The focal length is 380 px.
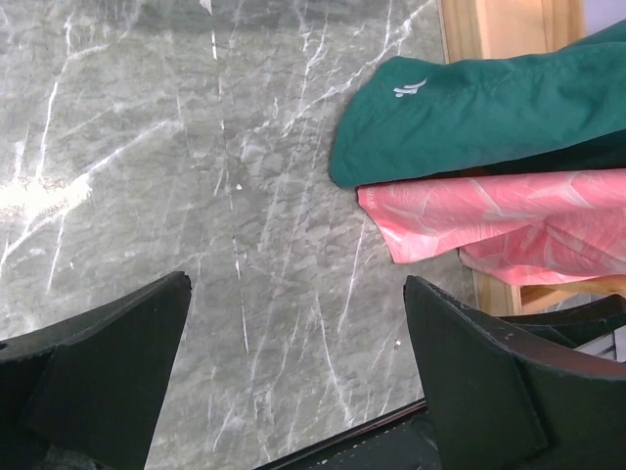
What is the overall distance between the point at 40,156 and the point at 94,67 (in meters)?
0.079

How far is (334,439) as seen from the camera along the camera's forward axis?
387 mm

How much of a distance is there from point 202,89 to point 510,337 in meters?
0.315

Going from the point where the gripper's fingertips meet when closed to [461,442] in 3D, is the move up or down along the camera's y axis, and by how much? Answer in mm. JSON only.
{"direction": "down", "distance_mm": 32}

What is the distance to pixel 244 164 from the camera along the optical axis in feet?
1.127

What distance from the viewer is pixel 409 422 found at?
43.2 centimetres

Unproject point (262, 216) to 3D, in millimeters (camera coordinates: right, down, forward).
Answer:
(-45, -19, 351)

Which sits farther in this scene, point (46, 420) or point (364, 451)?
point (364, 451)

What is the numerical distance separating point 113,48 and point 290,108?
0.501 feet

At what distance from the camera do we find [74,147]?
0.280 metres

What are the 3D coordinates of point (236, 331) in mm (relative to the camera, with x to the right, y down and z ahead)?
(-67, 83, 338)

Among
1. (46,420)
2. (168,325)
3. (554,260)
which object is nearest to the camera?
(46,420)

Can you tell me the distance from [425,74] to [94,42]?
0.942ft

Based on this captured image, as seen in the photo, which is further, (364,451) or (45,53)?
(364,451)

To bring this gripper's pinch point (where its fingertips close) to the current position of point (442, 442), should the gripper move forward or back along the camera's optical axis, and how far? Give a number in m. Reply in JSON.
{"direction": "back", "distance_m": 0.044}

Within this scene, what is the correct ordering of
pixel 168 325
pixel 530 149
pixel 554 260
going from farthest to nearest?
pixel 554 260 > pixel 530 149 > pixel 168 325

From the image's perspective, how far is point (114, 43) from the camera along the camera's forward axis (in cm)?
29.4

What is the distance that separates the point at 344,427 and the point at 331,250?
184 mm

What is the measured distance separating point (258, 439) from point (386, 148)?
28.3cm

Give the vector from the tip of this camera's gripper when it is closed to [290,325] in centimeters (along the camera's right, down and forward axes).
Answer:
(-1.4, 6.6, 21.5)

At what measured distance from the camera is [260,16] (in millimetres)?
352

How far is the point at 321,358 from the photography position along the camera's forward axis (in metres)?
0.380

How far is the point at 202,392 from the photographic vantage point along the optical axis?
0.323 m

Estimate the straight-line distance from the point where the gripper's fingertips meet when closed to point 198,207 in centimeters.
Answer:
20.1

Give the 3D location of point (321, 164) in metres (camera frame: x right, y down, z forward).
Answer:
(0.010, -0.073, 0.382)

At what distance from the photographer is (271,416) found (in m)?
0.354
